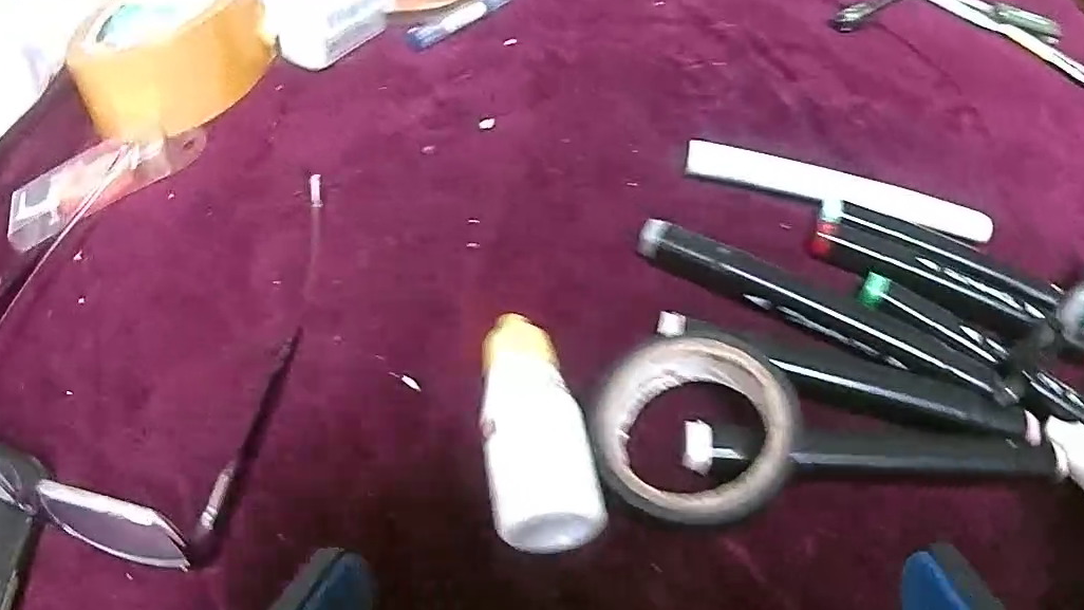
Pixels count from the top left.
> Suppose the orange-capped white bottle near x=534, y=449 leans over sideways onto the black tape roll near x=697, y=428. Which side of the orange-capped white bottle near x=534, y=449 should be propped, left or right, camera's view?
Right.
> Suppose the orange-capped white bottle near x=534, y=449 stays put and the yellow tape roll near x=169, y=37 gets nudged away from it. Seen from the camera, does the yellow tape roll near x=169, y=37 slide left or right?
Left.
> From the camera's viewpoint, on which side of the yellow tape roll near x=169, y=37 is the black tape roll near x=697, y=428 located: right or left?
Right.
